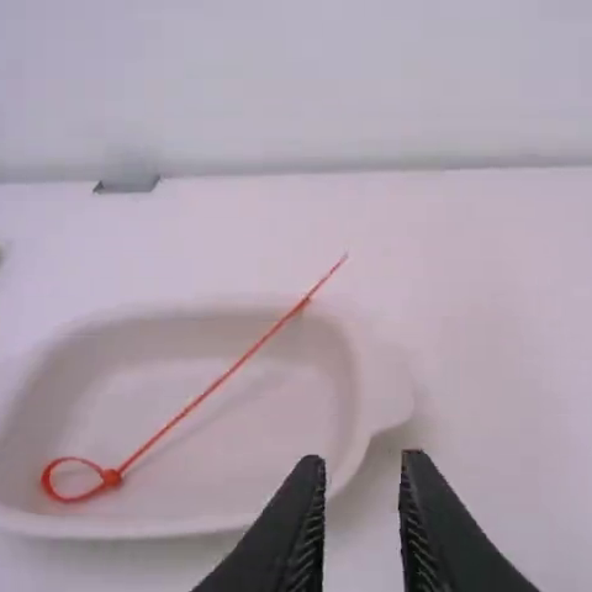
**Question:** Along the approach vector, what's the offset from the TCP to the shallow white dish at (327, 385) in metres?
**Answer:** 0.178 metres

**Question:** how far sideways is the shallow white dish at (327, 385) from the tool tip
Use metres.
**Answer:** left by 0.024 metres

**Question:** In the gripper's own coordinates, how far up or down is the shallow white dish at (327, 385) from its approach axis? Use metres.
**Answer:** down by 0.105 metres

